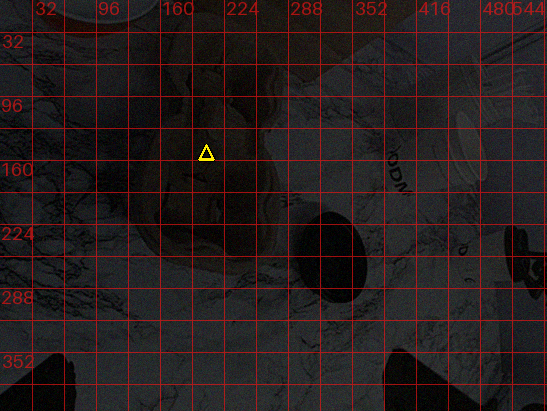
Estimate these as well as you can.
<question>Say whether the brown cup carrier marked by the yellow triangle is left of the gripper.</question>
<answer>yes</answer>
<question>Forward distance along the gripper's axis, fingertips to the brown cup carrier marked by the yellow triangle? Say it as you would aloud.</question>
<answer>nineteen centimetres</answer>
